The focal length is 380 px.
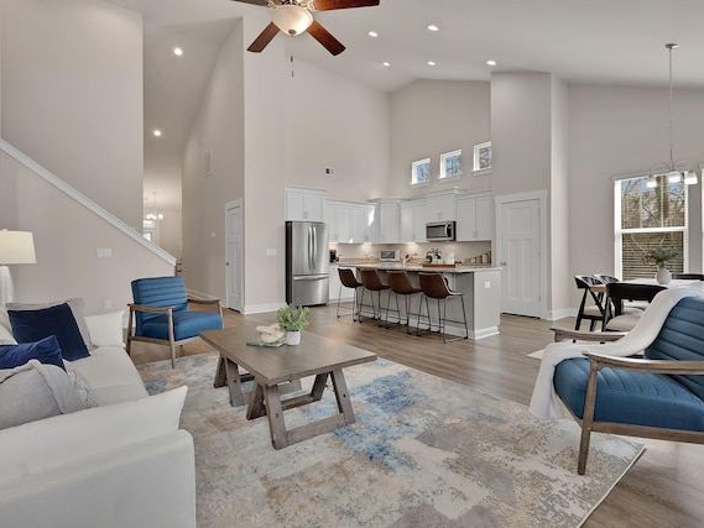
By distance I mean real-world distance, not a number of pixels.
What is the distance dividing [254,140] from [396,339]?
4.58 m

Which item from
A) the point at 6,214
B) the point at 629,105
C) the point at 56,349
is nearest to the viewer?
the point at 56,349

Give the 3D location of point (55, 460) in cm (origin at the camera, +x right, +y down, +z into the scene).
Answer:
(-82, 54, 107)

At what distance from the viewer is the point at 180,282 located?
4.38m

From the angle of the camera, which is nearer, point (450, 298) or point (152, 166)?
point (450, 298)

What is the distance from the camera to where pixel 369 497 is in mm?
1796

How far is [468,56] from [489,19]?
5.51 feet

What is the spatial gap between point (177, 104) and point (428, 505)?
1040 centimetres

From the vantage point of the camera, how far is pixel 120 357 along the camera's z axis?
8.87ft

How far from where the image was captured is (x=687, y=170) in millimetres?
5224

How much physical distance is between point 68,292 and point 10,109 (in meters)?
2.97

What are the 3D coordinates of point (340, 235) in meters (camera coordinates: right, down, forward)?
(-0.26, -0.67, 9.02)

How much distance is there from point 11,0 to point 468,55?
7022 mm

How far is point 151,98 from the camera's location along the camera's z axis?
9.21 meters

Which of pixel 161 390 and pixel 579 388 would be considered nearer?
pixel 579 388

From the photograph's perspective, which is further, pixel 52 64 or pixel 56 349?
pixel 52 64

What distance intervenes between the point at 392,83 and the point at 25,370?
9.87m

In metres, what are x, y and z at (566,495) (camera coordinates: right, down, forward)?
(1.00, 1.09, 1.80)

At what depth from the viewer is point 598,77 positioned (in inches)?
225

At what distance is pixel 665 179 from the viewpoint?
18.1 feet

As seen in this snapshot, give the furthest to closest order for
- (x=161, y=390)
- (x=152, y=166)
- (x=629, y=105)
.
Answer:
(x=152, y=166), (x=629, y=105), (x=161, y=390)

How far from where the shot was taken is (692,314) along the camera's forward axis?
2.09 m

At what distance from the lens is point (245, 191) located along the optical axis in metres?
7.03
